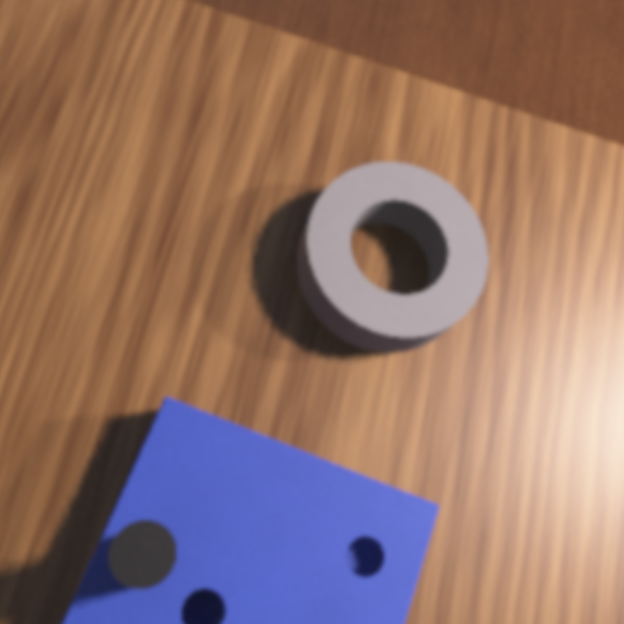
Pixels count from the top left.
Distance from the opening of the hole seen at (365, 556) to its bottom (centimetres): 0.8
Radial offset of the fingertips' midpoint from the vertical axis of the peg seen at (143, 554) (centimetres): 3.7
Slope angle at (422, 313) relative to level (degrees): 0
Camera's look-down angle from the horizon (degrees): 70
